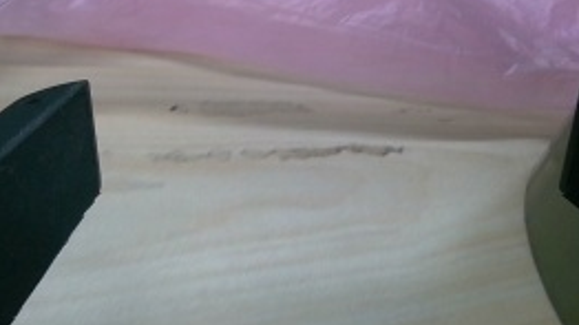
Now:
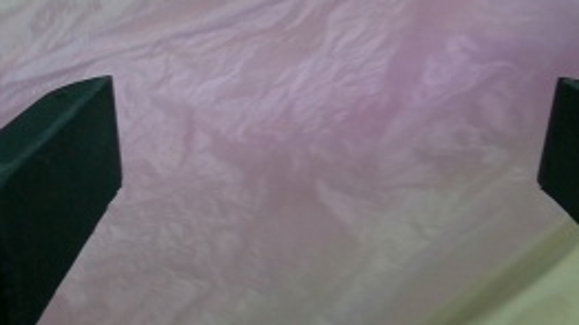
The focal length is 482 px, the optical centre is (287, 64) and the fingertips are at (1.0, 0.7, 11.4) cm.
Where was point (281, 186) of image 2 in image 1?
[476, 21]
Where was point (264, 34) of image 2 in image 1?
out of view
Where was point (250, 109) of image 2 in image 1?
out of view
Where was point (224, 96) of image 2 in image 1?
out of view
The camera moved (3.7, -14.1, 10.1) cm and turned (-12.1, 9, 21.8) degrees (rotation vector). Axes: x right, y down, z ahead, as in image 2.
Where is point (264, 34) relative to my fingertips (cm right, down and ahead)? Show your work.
Match in image 1: out of view, so can't triangulate
Depth ≈ 22.6 cm
Right of the camera = (x - centre x) · depth / focal length = (264 - 287) · 22.6 / 482 = -1.1 cm
Down from the camera = (y - centre y) · depth / focal length = (34 - 64) · 22.6 / 482 = -1.4 cm
Offset = (right, down, depth) - fingertips = (-1.1, -1.4, 22.6) - (1.0, 0.7, 11.4) = (-2.1, -2.1, 11.2) cm
Would closing now pinch that exact spot? no
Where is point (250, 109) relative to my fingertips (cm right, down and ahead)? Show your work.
Match in image 1: out of view, so can't triangulate
Depth ≈ 19.6 cm
Right of the camera = (x - centre x) · depth / focal length = (250 - 287) · 19.6 / 482 = -1.5 cm
Down from the camera = (y - centre y) · depth / focal length = (109 - 64) · 19.6 / 482 = 1.8 cm
Offset = (right, down, depth) - fingertips = (-1.5, 1.8, 19.6) - (1.0, 0.7, 11.4) = (-2.5, 1.1, 8.2) cm
Would closing now pinch that exact spot? no
